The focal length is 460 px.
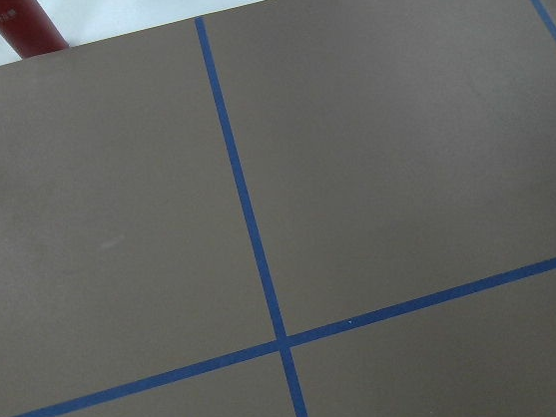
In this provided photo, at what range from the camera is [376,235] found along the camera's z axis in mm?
464

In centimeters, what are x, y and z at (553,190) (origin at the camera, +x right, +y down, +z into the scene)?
(28.4, -1.9, 46.7)

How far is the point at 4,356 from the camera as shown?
447mm

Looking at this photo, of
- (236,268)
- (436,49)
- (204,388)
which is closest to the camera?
(204,388)

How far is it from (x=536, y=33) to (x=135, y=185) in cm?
49.1

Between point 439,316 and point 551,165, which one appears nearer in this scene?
point 439,316

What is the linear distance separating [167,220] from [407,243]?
0.246 metres

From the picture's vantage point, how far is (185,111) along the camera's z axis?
1.727ft

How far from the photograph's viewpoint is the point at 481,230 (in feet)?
1.503

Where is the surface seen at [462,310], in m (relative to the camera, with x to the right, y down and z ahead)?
(0.175, 0.097, 0.434)

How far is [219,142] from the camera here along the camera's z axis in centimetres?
51.0

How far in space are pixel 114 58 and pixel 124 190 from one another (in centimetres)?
17.2

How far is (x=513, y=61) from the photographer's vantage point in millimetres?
522

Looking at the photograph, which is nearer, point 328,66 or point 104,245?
point 104,245

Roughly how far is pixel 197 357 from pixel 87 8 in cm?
55.7

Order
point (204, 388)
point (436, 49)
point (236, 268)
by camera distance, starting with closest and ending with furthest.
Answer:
point (204, 388) → point (236, 268) → point (436, 49)

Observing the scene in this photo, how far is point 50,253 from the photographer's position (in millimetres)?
479

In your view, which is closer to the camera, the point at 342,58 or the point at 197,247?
the point at 197,247

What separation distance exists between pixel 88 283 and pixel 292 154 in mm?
246

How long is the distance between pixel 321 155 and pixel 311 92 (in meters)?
0.080

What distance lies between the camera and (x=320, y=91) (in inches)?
20.62

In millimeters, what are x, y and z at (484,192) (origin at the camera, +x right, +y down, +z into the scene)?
(213, -17, 471)

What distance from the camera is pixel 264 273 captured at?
1.503 ft
